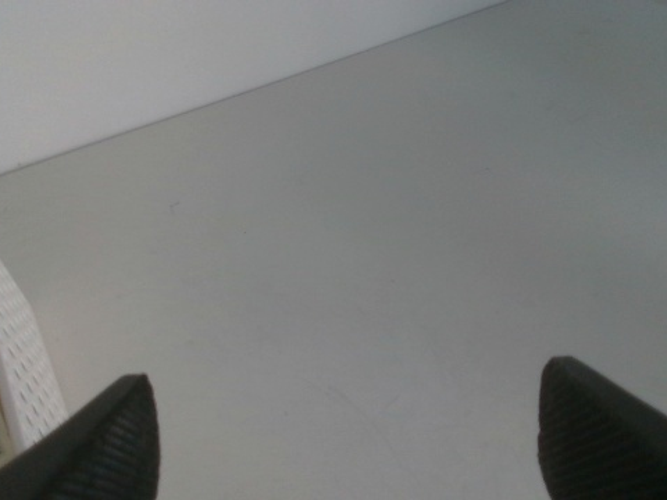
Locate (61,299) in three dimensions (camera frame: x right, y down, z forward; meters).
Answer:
(-0.209, 0.038, 0.486)

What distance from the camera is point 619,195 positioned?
19.89 inches

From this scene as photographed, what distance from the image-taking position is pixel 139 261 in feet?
1.654

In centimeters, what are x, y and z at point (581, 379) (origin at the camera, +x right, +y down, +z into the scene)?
(4.1, 2.1, 10.4)

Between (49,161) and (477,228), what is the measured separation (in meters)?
0.394

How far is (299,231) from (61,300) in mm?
190

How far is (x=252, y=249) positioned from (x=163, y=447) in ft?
0.548

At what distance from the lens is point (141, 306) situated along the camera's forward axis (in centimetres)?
47.7

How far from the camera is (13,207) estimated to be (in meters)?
0.553

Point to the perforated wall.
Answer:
(10, 334)

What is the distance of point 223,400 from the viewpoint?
42.1 centimetres

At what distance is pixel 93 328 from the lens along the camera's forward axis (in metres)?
0.467

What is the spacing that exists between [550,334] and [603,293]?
0.053 meters

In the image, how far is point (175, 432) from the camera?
410 millimetres

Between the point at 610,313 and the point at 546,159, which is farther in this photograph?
the point at 546,159

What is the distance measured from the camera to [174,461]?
1.305 feet

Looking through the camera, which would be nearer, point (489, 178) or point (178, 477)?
point (178, 477)

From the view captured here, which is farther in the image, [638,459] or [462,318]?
[462,318]
